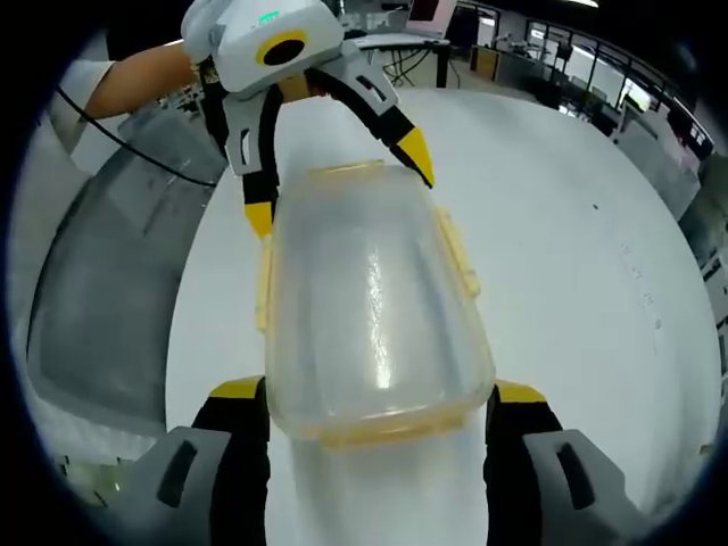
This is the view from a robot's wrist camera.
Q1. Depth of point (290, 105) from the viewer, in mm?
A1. Looks like 469 millimeters.

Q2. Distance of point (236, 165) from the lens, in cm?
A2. 13.8 centimeters or so.

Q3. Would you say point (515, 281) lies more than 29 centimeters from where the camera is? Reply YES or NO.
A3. NO

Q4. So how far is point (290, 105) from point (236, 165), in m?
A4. Somewhere around 0.497 meters.

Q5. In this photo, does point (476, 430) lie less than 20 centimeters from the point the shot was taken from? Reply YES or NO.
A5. YES

